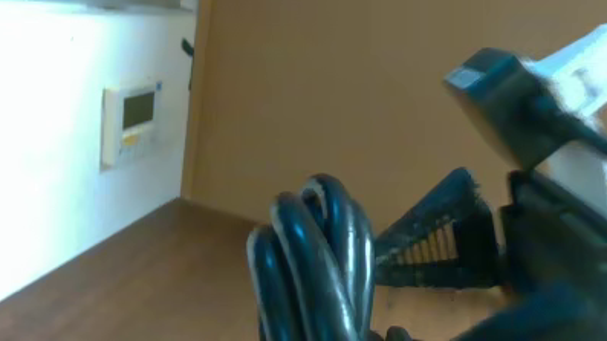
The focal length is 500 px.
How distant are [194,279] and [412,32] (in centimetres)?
53.6

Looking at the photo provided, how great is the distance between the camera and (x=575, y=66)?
6.22 inches

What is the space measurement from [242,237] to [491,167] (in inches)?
18.67

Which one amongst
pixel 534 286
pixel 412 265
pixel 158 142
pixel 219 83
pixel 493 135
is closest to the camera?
pixel 493 135

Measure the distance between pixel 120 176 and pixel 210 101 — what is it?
0.238 m

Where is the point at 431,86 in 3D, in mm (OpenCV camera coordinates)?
(221, -145, 836)

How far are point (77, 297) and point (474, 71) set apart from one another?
2.273 ft

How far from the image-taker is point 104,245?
0.859 m

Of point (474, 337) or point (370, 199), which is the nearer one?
point (474, 337)

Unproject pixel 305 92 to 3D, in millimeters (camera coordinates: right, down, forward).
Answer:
(5, -144, 927)

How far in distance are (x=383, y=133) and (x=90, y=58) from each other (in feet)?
1.556

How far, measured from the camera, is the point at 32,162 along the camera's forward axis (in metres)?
0.682

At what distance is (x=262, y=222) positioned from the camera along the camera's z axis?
1.031m

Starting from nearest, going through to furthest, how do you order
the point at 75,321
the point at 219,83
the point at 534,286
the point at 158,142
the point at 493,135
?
the point at 493,135 < the point at 534,286 < the point at 75,321 < the point at 158,142 < the point at 219,83

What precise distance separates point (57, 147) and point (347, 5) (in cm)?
50.0

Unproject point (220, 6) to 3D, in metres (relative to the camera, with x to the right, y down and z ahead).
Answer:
(-0.149, -0.302, 0.946)

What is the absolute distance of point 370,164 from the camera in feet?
3.004

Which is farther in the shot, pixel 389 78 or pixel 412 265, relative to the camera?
pixel 389 78

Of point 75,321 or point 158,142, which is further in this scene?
point 158,142

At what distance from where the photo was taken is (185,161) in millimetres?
1052

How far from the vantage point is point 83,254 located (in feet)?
2.696

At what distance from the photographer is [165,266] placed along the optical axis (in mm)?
828

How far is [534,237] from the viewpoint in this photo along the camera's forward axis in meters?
0.180
